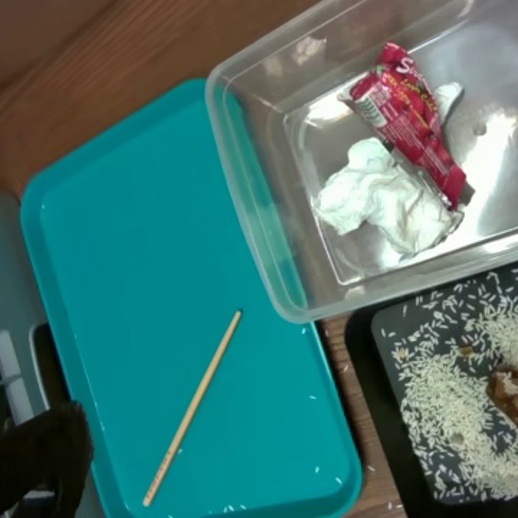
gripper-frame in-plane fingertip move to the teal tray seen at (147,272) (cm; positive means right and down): [-16.9, 14.1]
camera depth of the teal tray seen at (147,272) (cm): 47.6
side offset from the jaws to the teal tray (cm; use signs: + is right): -16.9
